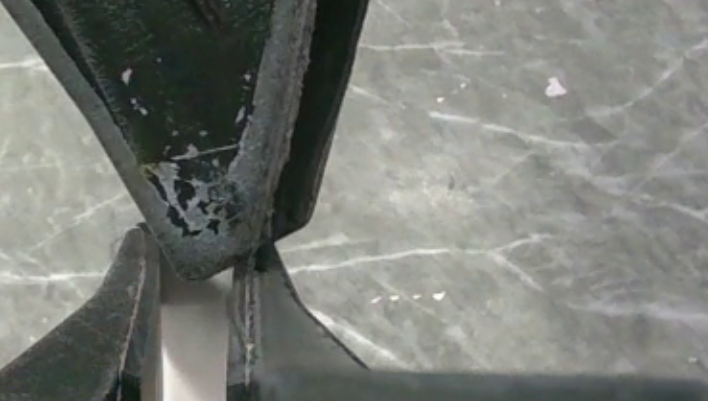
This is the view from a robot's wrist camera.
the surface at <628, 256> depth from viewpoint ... 424 mm
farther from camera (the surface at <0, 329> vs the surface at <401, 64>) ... the surface at <401, 64>
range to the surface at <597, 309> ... 412 mm
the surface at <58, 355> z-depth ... 88 mm
